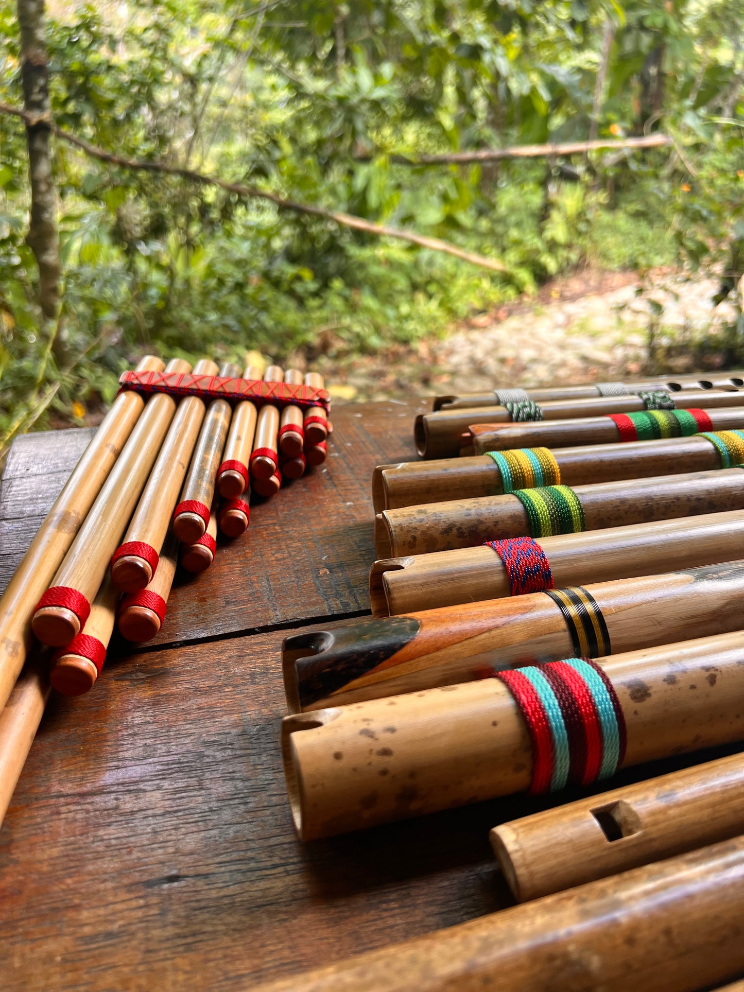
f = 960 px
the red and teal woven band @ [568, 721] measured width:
3.0 cm
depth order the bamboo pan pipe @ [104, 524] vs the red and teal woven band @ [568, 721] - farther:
the bamboo pan pipe
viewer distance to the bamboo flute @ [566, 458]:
44.7 cm
